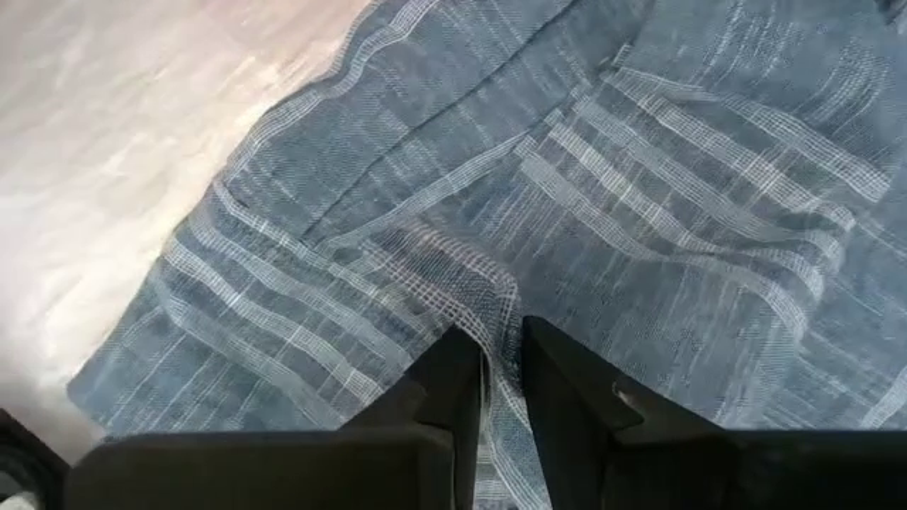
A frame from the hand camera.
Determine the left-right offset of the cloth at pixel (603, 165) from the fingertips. right by 0.040m
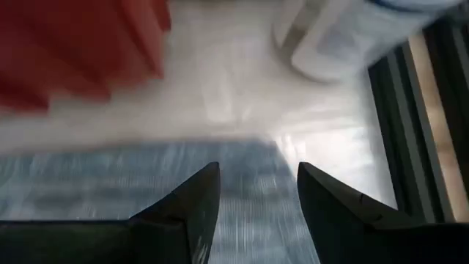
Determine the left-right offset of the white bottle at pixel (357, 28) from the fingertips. right by 0.045m
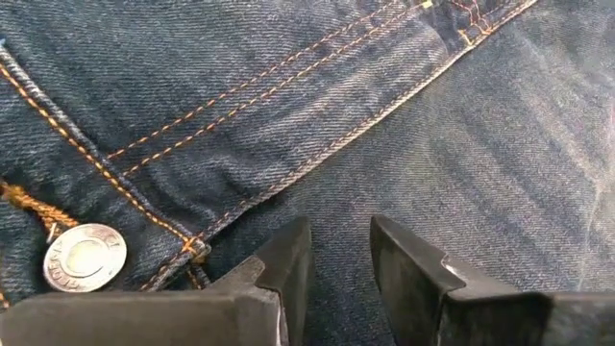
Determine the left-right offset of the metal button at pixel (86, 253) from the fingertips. left by 0.073m
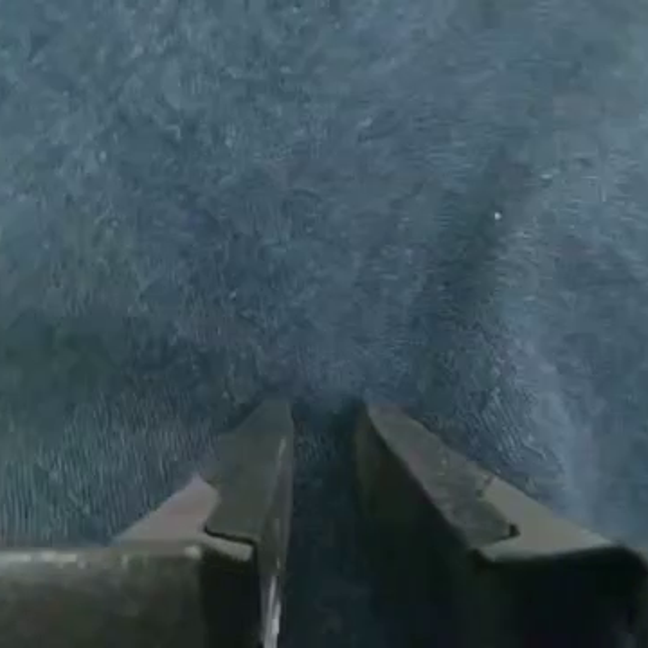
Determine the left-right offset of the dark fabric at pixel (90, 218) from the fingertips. left by 0.044m
